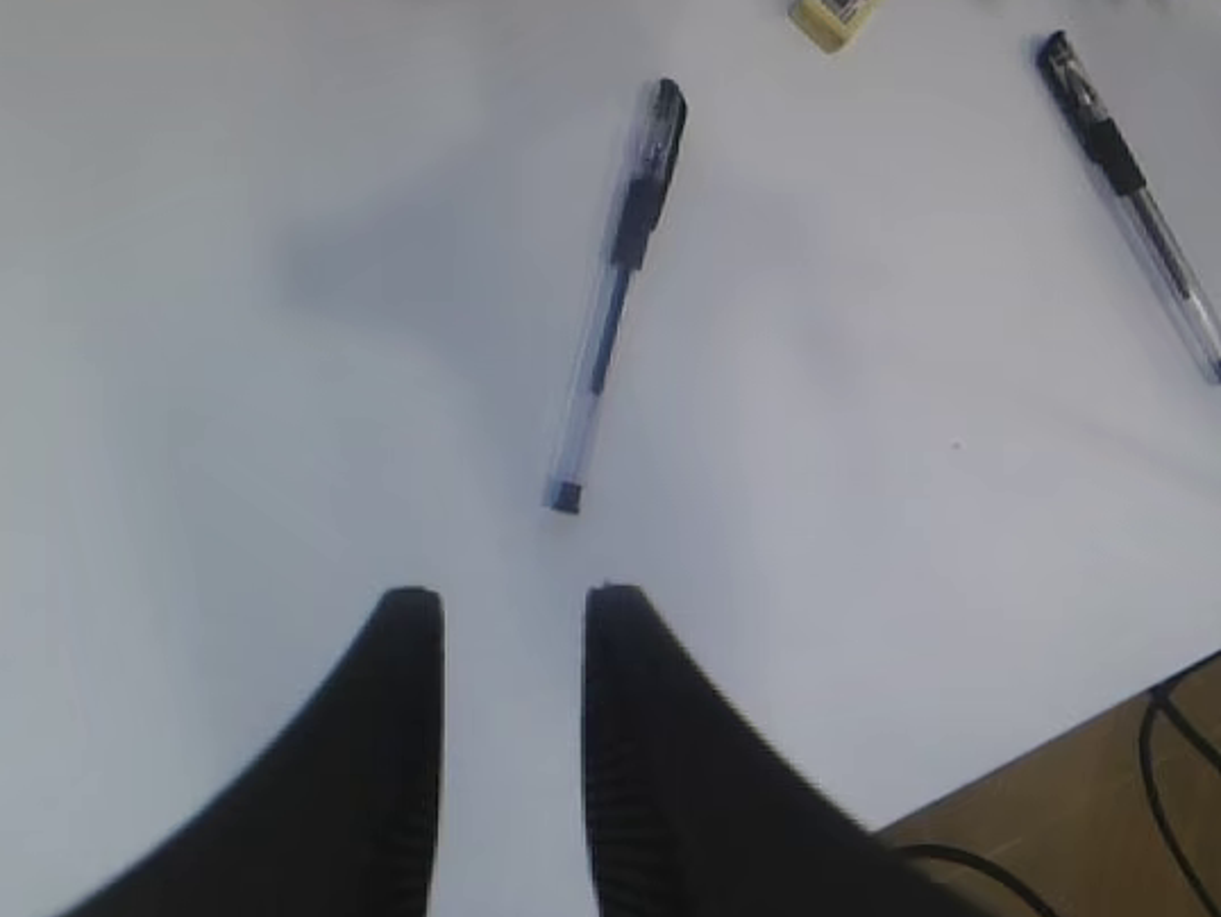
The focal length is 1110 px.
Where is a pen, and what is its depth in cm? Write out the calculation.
Position in the image: (663, 121)
Edges: (562, 512), (675, 82)
Span in pixels = sqrt((675 - 562)^2 + (512 - 82)^2) = 445 px
True span ≈ 14.9 cm
Distance from the camera = focal length * true span / span in pixels = 1110 * 14.9 / 445 = 37.2 cm
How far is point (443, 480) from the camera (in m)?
0.33
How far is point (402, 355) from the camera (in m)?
0.34
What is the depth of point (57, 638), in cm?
29.6
